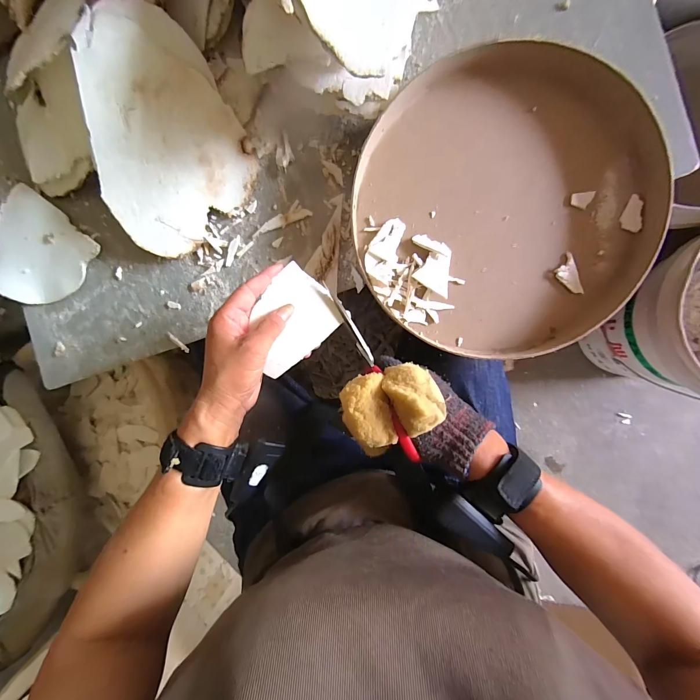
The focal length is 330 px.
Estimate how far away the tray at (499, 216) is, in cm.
34.9
